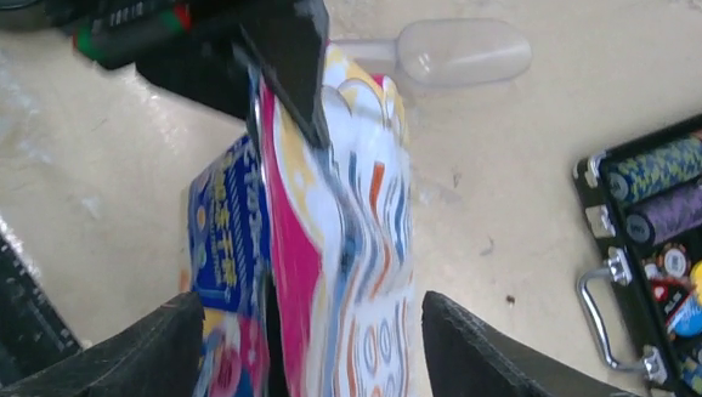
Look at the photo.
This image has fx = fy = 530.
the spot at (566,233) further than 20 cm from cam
yes
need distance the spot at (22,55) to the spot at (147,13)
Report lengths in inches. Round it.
Approximately 14 in.
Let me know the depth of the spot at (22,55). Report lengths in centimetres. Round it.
I'd estimate 42 cm.
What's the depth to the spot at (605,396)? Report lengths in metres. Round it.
Roughly 0.08 m.
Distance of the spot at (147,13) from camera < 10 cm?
no
